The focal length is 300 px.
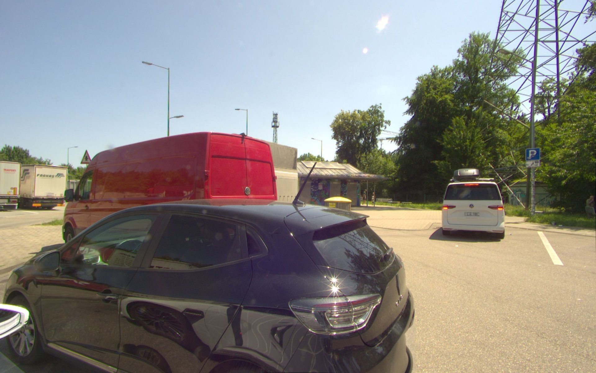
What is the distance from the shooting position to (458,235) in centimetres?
1127

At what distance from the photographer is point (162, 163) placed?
5604 mm

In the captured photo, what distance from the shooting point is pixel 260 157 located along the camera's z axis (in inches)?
232

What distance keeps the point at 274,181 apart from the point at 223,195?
1369mm

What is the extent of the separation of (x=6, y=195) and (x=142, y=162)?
28.0m

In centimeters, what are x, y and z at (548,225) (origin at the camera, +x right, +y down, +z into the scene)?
(1183, 149, 1439)

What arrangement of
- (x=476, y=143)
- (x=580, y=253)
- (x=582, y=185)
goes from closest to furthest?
(x=580, y=253) → (x=582, y=185) → (x=476, y=143)

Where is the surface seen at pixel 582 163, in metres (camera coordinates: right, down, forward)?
(12.62, -1.21, 13.53)

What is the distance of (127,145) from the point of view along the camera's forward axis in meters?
6.55

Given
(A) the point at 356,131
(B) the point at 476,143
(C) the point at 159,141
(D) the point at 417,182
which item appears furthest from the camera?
(A) the point at 356,131

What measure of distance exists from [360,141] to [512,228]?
2126 inches

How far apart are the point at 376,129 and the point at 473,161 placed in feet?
111

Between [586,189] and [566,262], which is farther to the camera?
[586,189]

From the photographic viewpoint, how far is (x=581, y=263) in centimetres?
656

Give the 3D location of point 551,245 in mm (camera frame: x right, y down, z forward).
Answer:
(7424, 1494, 8948)

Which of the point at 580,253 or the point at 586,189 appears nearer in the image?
the point at 580,253

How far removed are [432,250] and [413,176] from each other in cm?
4723

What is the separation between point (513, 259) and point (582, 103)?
12524 millimetres

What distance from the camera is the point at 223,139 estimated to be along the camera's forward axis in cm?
521

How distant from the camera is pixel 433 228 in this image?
1352 centimetres

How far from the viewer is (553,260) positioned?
681 cm

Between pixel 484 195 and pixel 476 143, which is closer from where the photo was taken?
pixel 484 195

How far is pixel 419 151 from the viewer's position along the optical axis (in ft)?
161
